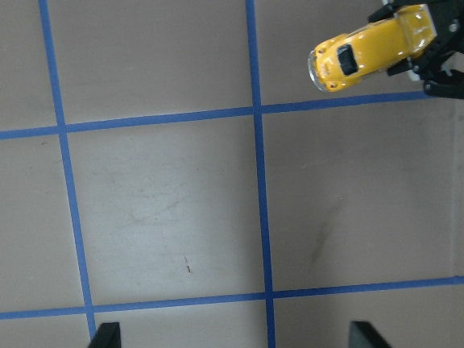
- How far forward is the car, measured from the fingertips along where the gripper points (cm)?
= 16.7
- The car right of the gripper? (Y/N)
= Y.
